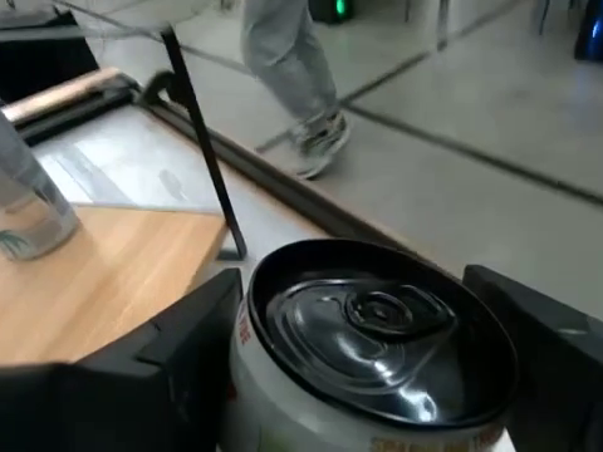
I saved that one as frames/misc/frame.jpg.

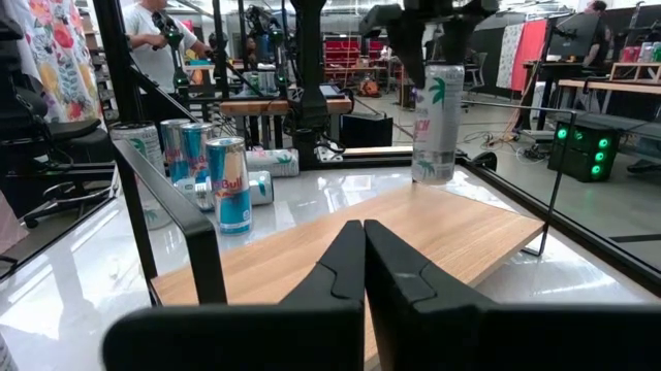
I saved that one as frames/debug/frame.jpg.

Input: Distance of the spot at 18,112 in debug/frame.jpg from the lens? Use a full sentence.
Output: Seen from the camera, the spot at 18,112 in debug/frame.jpg lies at a depth of 79.4 cm.
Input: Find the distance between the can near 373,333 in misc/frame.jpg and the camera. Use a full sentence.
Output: The camera's distance to the can near 373,333 in misc/frame.jpg comes out to 8.5 cm.
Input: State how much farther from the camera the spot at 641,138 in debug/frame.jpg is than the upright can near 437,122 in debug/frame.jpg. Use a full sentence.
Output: Along the optical axis, the spot at 641,138 in debug/frame.jpg is offset behind the upright can near 437,122 in debug/frame.jpg by 253.5 cm.
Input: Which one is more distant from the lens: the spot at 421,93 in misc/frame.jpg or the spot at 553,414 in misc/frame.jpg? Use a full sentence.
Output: Looking at the spot at 421,93 in misc/frame.jpg and the spot at 553,414 in misc/frame.jpg, the one further back is the spot at 421,93 in misc/frame.jpg.
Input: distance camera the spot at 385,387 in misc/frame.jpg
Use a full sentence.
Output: Along the camera's viewing axis, the spot at 385,387 in misc/frame.jpg is 7.5 cm out.
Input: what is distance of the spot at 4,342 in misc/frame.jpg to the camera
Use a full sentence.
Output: Looking through the camera, the spot at 4,342 in misc/frame.jpg is about 24.3 cm away.
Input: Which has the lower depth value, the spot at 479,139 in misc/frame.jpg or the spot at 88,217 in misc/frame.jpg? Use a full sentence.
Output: Comparing the spot at 479,139 in misc/frame.jpg with the spot at 88,217 in misc/frame.jpg, the nearer to the camera is the spot at 88,217 in misc/frame.jpg.
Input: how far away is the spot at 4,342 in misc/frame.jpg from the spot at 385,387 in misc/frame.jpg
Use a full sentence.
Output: The vector from the spot at 385,387 in misc/frame.jpg to the spot at 4,342 in misc/frame.jpg has a length of 25.5 cm.
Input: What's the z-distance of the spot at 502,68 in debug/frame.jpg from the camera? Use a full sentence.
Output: The spot at 502,68 in debug/frame.jpg appears at a camera distance of 393.3 cm.
